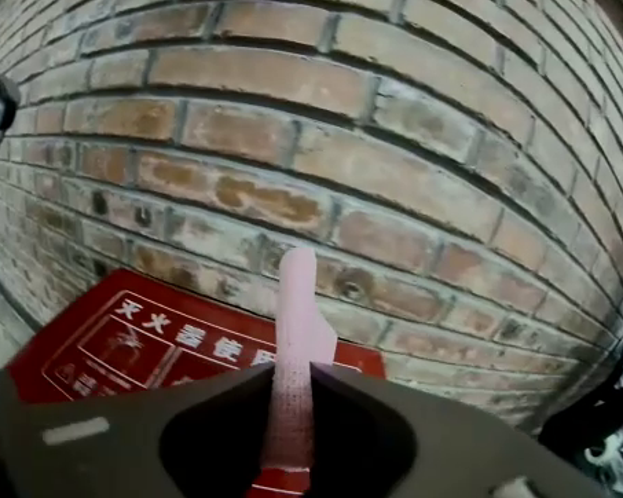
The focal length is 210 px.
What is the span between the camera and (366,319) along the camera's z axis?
24.9 centimetres

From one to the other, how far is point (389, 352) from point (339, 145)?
27.3 centimetres

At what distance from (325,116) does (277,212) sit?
103mm

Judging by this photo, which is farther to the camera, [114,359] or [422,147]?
[422,147]

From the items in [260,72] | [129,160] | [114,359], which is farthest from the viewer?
[129,160]

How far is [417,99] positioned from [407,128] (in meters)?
0.031

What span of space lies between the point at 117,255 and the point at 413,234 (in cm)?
39.3

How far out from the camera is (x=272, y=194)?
20.2 centimetres

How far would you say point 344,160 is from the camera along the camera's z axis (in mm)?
189

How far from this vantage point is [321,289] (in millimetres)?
236

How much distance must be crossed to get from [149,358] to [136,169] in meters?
0.211

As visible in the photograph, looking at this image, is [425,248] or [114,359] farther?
[425,248]

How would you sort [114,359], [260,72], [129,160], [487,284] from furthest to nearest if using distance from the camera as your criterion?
[487,284], [129,160], [260,72], [114,359]

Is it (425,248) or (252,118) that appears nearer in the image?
(252,118)

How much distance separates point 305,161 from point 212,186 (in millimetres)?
100

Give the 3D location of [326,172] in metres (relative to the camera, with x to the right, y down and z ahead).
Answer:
(0.015, -0.073, 0.193)

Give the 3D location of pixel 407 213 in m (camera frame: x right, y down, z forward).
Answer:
(0.098, -0.036, 0.203)

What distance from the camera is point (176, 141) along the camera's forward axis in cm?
18.3

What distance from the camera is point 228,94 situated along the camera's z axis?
0.168 meters

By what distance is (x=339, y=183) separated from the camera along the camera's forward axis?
19.6 centimetres

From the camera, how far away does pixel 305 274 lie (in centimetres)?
11.3

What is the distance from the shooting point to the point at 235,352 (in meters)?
0.176

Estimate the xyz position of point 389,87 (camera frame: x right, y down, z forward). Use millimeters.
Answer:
(74, -151, 163)
